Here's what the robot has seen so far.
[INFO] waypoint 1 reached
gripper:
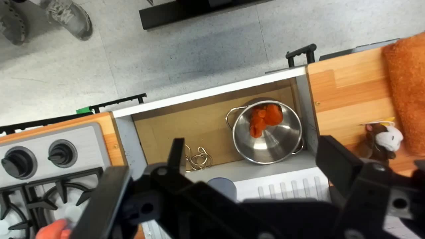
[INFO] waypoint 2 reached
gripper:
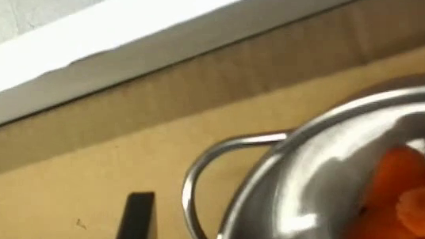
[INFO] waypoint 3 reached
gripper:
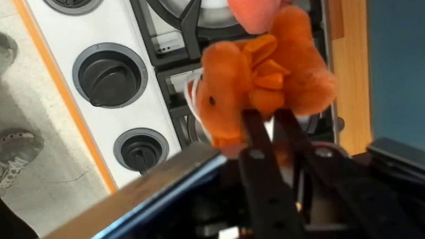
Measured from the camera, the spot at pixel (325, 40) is 13in away.
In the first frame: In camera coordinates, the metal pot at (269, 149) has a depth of 18in.
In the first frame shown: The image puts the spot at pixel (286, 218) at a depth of 3in.
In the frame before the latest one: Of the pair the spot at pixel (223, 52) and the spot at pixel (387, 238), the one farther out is the spot at pixel (223, 52).
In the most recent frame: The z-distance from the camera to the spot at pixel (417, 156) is 5in.
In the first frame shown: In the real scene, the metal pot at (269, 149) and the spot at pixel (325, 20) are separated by 26in, point to point.
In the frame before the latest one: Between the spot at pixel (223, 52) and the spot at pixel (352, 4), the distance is 2in.
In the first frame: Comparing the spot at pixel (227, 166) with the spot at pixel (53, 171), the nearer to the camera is the spot at pixel (53, 171).
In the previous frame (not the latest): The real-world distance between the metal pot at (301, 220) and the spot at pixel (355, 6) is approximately 3in.
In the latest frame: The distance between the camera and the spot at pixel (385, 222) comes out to 4in.
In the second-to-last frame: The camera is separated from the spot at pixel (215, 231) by 9in.
